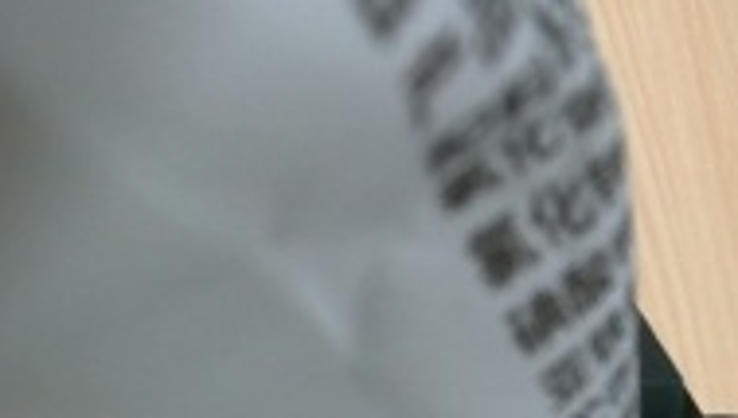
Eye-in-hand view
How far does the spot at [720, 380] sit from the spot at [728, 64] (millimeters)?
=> 142 millimeters
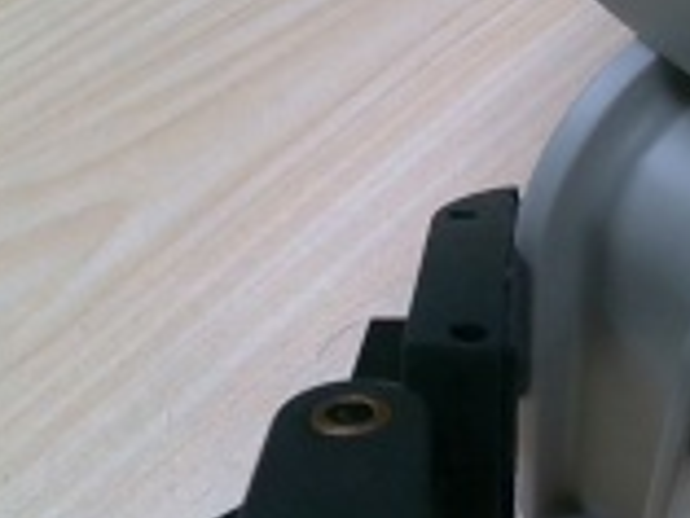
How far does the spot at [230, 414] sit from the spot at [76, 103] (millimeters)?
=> 96 millimeters
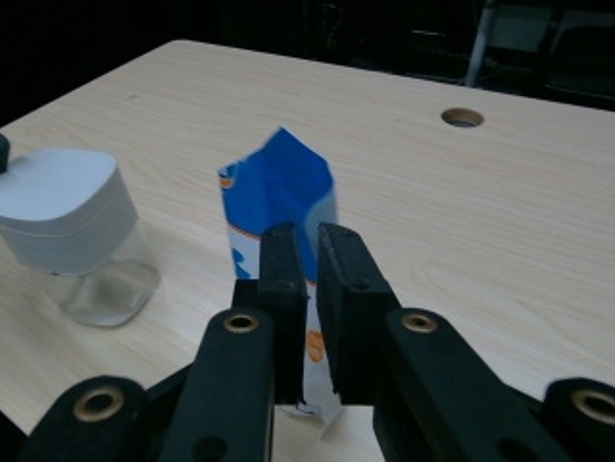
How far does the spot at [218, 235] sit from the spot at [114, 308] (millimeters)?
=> 114 millimeters
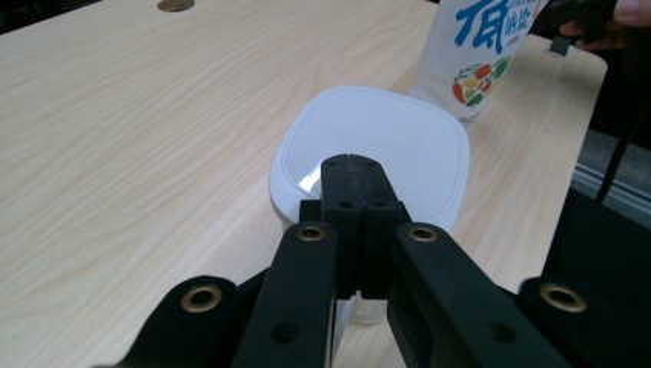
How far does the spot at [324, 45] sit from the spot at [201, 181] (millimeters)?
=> 239 millimeters
